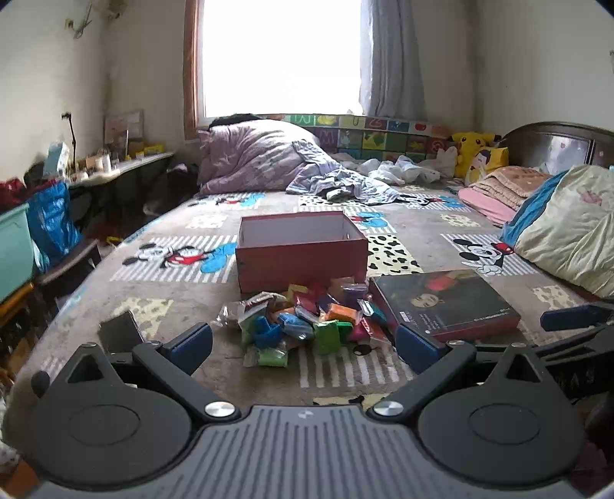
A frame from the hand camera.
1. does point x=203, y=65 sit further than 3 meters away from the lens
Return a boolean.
false
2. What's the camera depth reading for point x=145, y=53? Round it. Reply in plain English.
About 1.5 meters.
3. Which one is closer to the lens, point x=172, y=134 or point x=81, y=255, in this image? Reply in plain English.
Point x=81, y=255, I think.
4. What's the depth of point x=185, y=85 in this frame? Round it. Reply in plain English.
1.7 meters, roughly.
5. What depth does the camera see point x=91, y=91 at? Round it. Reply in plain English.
1.4 meters.
